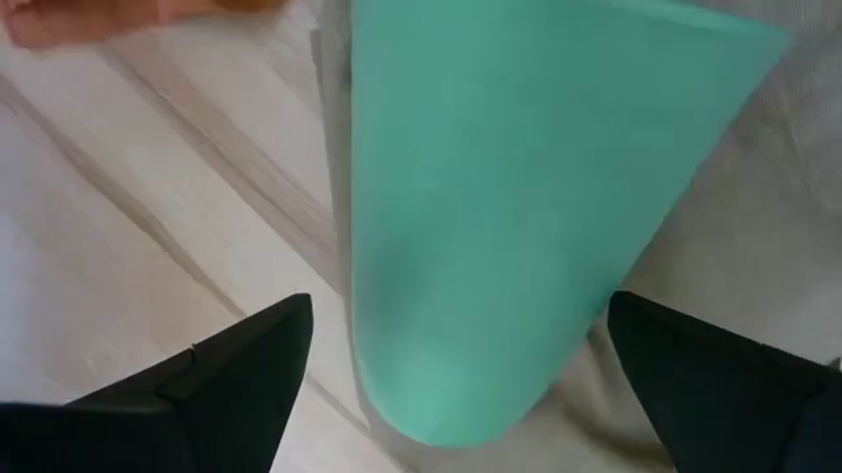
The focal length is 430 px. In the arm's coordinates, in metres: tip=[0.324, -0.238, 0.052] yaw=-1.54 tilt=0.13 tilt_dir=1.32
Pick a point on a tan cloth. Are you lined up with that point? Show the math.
Tan cloth: at (741, 262)
Going straight down, the gripper lands at: (467, 270)
Offset right in the picture ≈ 0.083 m
Offset up in the picture ≈ 0.006 m
Picture right, in the arm's axes = (cos(yaw), sin(yaw)) = (cos(-1.54), sin(-1.54)) = (0.031, -1.000)
Picture up, in the arm's axes = (-sin(yaw), cos(yaw)) = (1.000, 0.031)
Move = offset right * picture right + offset up * picture up = 0.083 * (0.031, -1.000) + 0.006 * (1.000, 0.031) = (0.009, -0.083) m
Goal = tip + move = (0.324, -0.238) + (0.009, -0.083) = (0.333, -0.321) m
Distance to move = sqrt(0.009^2 + (-0.083)^2) = 0.083 m
Lined up (within 0.02 m)? 0.083 >= 0.02, so no
